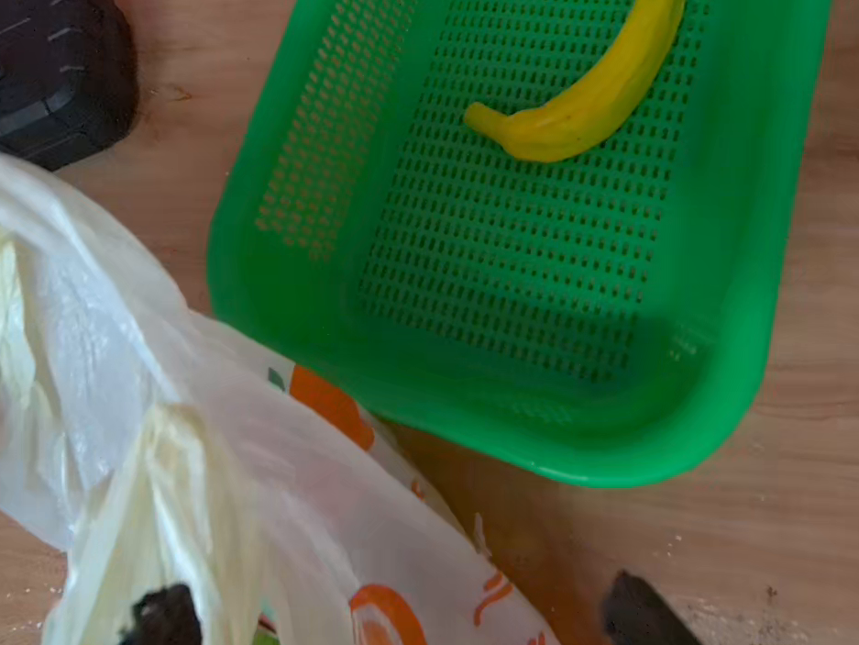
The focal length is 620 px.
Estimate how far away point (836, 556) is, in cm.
28.6
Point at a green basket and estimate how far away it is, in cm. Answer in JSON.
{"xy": [533, 309], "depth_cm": 35.9}
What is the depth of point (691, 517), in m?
0.308
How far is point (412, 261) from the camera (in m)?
0.392
